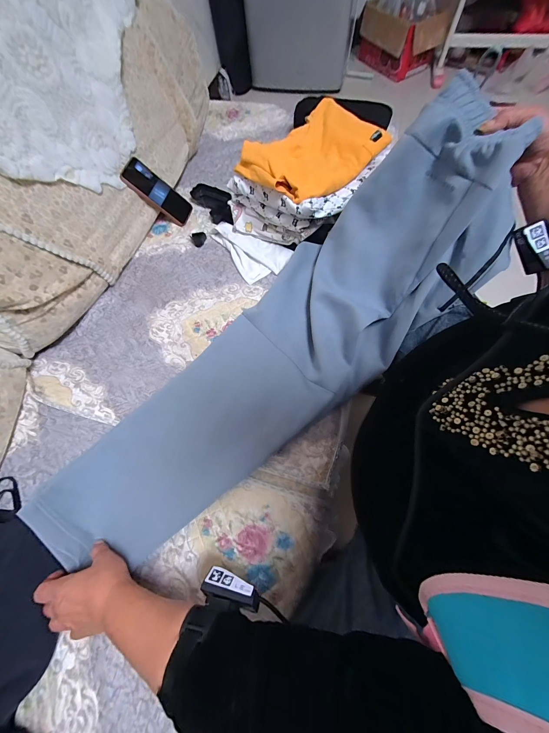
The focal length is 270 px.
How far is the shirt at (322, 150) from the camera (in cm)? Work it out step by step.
Edges: (234, 170), (390, 136)
Actual size across the view ≈ 33.1 cm
Size in pixels = sqrt((390 - 234)^2 + (170 - 136)^2) = 160 px
Depth = focal length * actual size / size in pixels = 270 * 33.1 / 160 = 55.9 cm
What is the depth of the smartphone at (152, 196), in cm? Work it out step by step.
Edges: (124, 166), (187, 220)
Actual size across the view ≈ 20.3 cm
Size in pixels = sqrt((187 - 124)^2 + (220 - 166)^2) = 83 px
Depth = focal length * actual size / size in pixels = 270 * 20.3 / 83 = 66.0 cm
